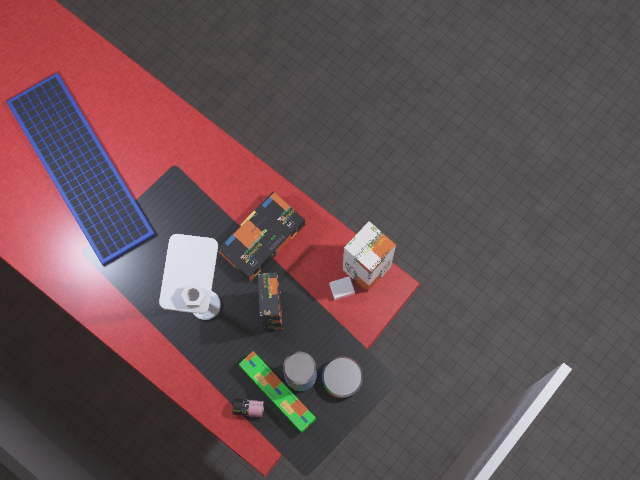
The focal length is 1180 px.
In the real scene, the nut at (190,289) and the can at (342,377) are separated by 0.43 m, point to point.
The distance from the box at (277,392) to the surface at (337,221) is 0.39 m.
From where the picture was taken, the box at (277,392) is about 2.41 m away.
The distance from the camera to the surface at (384,342) is 3.37 m.
